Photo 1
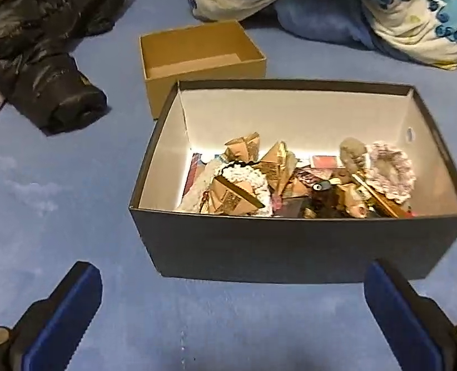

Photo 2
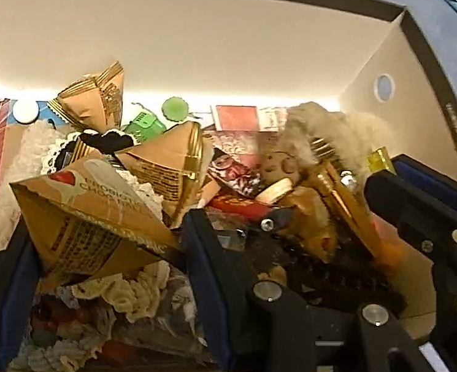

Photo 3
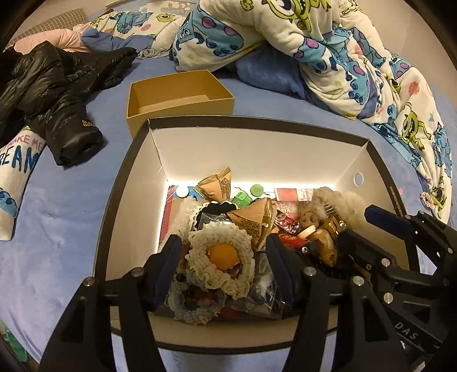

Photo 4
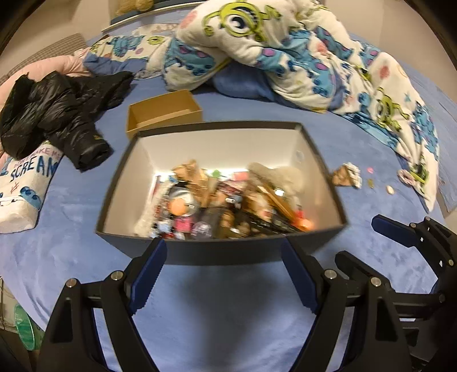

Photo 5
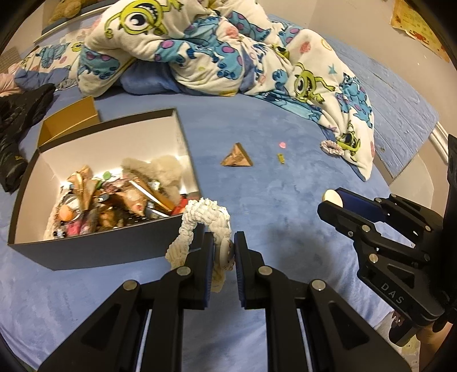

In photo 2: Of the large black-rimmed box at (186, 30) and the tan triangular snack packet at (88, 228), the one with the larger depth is the large black-rimmed box.
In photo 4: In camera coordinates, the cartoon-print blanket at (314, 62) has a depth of 433 millimeters.
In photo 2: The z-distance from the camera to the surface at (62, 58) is 225 millimeters.
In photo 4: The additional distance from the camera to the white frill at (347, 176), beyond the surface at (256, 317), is 113 millimeters.
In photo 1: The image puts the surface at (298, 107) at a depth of 420 millimeters.
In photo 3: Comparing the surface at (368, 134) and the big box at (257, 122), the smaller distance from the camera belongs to the big box at (257, 122).
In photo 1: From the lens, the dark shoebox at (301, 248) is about 290 millimeters away.
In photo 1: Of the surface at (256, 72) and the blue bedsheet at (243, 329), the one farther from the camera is the surface at (256, 72).
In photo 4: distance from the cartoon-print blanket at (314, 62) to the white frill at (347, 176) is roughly 432 millimeters
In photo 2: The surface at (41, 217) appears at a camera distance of 86 millimeters.
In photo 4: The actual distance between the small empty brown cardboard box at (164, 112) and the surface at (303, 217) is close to 512 millimeters.
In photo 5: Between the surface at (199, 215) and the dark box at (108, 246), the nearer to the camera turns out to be the surface at (199, 215).
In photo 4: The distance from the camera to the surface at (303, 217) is 291 millimeters.
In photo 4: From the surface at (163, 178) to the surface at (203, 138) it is 123 millimeters.
